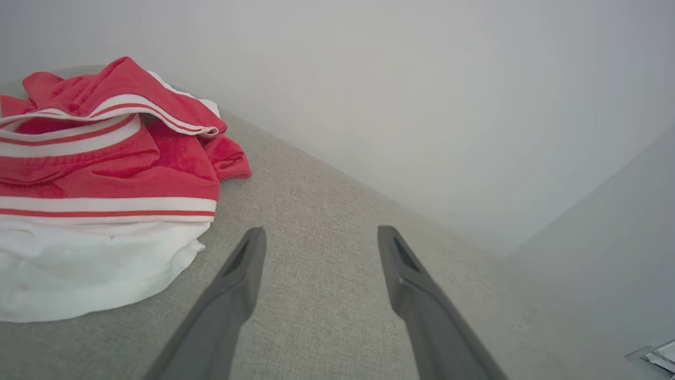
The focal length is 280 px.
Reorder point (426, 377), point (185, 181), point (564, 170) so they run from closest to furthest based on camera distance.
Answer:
1. point (426, 377)
2. point (185, 181)
3. point (564, 170)

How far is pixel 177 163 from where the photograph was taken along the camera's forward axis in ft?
0.725

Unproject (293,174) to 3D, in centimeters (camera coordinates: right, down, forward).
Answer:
(-5.5, -2.0, 35.1)

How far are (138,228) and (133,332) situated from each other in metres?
0.063

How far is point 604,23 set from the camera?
50.5 cm

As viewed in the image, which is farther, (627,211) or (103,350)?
(627,211)

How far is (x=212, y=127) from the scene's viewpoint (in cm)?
26.8

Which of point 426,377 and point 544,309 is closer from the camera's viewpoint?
point 426,377

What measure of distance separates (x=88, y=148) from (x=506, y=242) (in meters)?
0.889

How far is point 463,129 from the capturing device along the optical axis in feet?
2.029

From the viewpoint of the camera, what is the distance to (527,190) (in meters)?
0.698

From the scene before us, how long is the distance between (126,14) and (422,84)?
0.579m

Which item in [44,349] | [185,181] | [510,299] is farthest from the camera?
[510,299]

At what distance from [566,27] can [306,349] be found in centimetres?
67.4

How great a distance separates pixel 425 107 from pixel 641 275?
689 millimetres

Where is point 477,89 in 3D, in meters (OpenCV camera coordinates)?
(0.279, -0.201, 0.572)

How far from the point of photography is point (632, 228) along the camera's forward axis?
2.292 ft

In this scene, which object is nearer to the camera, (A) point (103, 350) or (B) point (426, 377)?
(B) point (426, 377)

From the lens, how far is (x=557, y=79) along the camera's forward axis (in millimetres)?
560

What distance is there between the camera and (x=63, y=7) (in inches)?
18.60

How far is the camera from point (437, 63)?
0.546 meters

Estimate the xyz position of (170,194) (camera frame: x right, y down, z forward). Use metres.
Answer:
(-0.118, 0.003, 0.195)

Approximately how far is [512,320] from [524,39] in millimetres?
488
